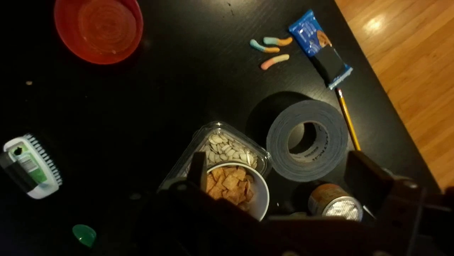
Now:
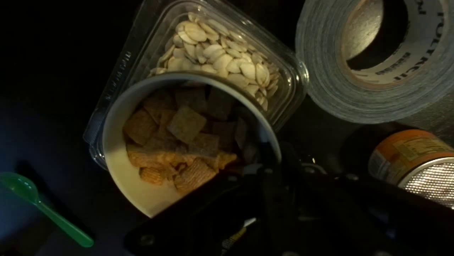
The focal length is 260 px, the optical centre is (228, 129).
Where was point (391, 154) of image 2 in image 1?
[317, 197]
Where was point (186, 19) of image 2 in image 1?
[213, 133]
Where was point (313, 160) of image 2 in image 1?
[277, 204]
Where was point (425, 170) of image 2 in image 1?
[333, 204]
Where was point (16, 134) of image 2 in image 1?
[89, 196]
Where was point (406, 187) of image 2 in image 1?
[326, 215]
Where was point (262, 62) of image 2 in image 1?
[249, 153]
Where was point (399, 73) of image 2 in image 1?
[314, 156]
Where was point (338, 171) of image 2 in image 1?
[291, 210]
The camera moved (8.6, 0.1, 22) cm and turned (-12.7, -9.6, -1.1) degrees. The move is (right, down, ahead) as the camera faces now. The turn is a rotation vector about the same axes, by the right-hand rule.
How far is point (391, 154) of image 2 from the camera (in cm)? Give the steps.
Same point in image 1: (317, 197)
Lens distortion: small
Corrected for the turn = (317, 197) rotated by (12.7, 9.6, 1.1) degrees = (364, 143)
Disparity in x = 364 - 391 = -27 px
Pixels from centre = 364 - 228 = 136 px
Depth = (focal length × move right - pixels from centre × move ahead) / disparity = (260 × 8.6 - 136 × 22) / (-27) = (2236 - 2992) / (-27) = -756 / (-27) = 28.0 cm
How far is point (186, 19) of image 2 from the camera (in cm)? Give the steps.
Same point in image 1: (213, 133)
Lens distortion: small
Corrected for the turn = (213, 133) rotated by (12.7, 9.6, 1.1) degrees = (258, 74)
Disparity in x = 258 - 186 = 72 px
Pixels from centre = 258 - 228 = 30 px
Depth = (focal length × move right - pixels from centre × move ahead) / disparity = (260 × 8.6 - 30 × 22) / 72 = (2236 - 660) / 72 = 1576 / 72 = 21.9 cm
